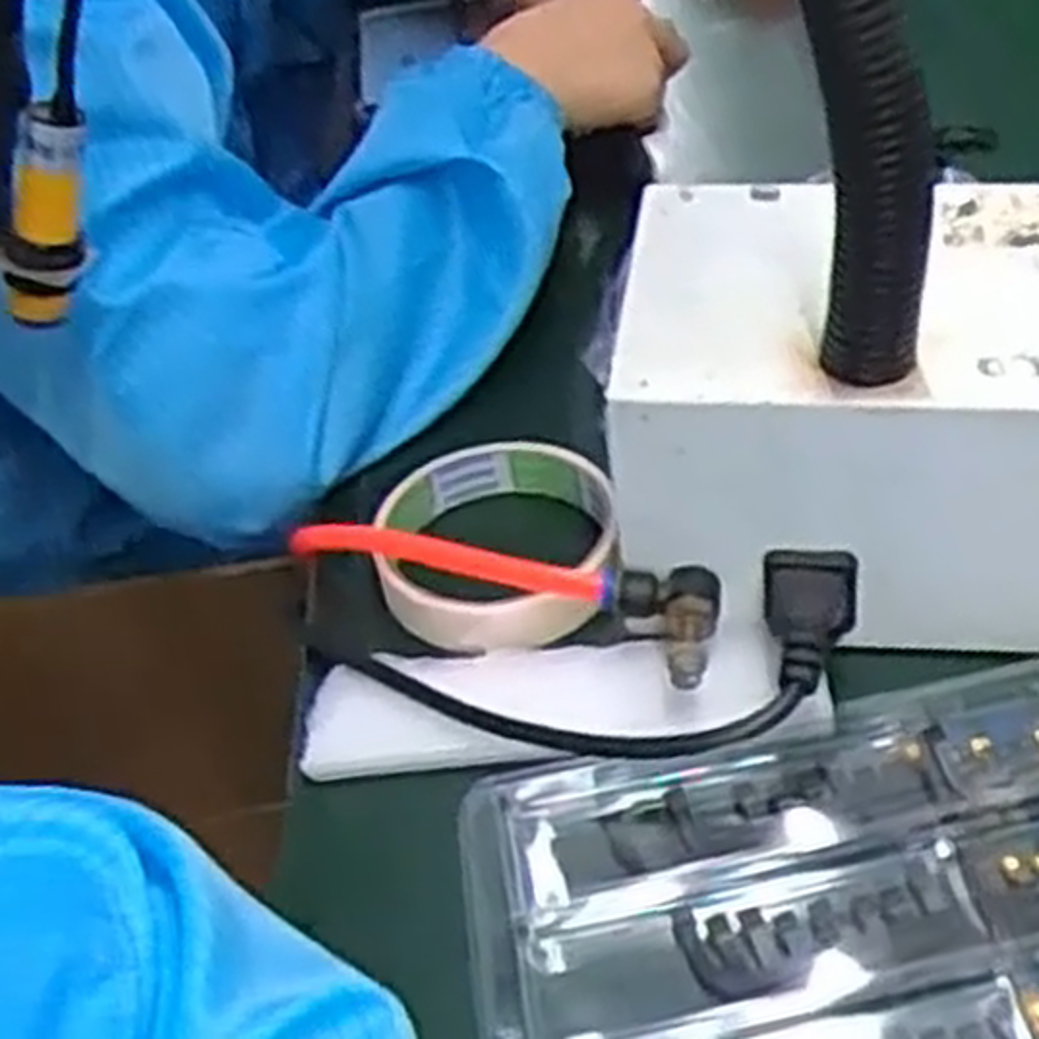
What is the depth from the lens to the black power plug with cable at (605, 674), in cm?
45.2
